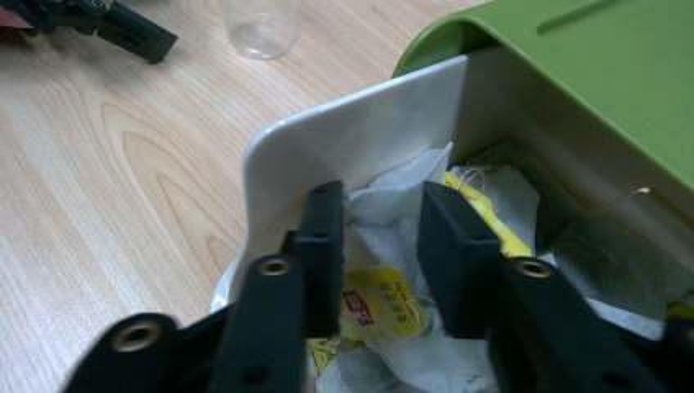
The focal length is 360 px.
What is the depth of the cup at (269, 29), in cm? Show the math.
Real span ≈ 4.6 cm
Edges: (228, 29), (295, 29)
Span in the image = 295 − 228 = 67 px
Distance from the camera = focal length × real span ÷ span in the image = 360 × 4.6 ÷ 67 = 24.7 cm
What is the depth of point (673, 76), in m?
0.09
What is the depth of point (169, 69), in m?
0.24
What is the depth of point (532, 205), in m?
0.13
